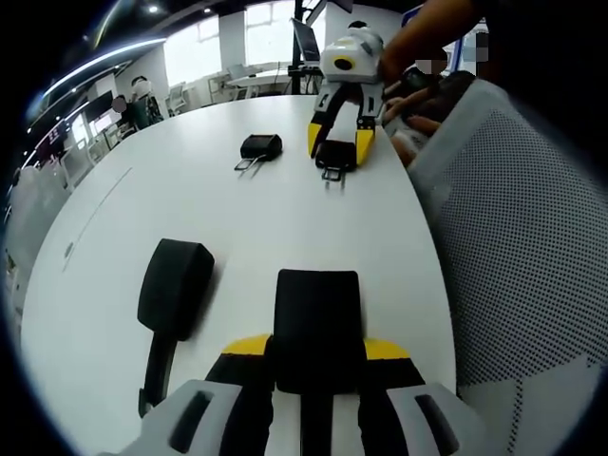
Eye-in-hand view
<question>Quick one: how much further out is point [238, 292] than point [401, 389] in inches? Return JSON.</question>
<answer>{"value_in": 3.5}</answer>
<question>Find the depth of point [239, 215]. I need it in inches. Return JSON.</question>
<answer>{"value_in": 7.5}</answer>
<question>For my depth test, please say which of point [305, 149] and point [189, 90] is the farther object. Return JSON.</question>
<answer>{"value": "point [189, 90]"}</answer>
